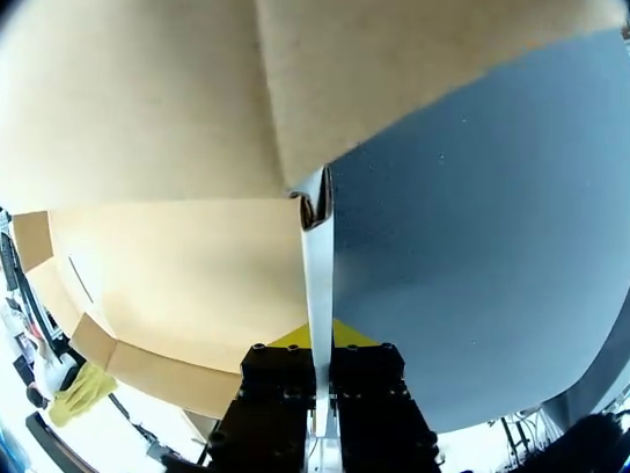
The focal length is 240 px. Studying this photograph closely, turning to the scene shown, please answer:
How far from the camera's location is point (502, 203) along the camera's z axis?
12.2cm

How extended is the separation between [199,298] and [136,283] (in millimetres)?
48

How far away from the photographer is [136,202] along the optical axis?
3.74 inches

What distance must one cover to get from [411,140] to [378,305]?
0.347 feet

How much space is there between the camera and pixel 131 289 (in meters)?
0.118

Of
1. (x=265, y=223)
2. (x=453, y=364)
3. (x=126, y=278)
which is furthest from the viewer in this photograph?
(x=453, y=364)

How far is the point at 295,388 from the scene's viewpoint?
6.4cm

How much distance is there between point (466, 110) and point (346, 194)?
0.092 metres

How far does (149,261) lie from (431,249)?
0.531 ft

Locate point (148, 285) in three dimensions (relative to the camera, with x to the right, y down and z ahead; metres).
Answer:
(-0.095, 0.028, 0.114)

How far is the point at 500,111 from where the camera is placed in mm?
106

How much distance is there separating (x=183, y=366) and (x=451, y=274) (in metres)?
0.193

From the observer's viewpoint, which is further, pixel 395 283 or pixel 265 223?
pixel 395 283

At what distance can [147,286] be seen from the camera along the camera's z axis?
0.376 feet

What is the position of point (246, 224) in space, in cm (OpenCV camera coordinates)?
(-2.7, -0.5, 9.3)

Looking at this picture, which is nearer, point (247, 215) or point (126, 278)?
point (247, 215)

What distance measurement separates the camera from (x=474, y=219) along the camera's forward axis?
12.9 cm

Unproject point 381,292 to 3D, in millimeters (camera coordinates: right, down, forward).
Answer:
(43, 36, 151)

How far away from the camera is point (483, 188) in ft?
0.401

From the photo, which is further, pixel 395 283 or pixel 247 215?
pixel 395 283

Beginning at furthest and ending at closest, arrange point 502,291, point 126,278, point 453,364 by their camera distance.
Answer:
point 453,364, point 502,291, point 126,278

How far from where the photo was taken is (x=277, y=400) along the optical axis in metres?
0.060

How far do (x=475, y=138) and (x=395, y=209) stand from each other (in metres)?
0.069
